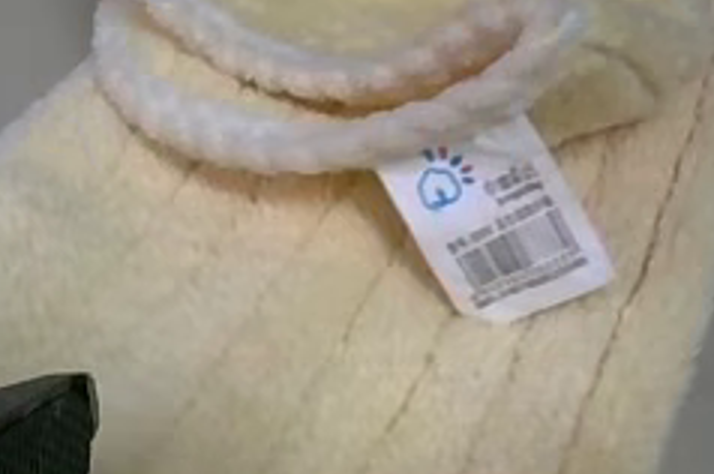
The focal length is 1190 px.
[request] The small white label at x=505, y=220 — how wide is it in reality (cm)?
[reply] 2.3 centimetres.
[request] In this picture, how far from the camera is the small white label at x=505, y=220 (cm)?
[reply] 17.3 centimetres.
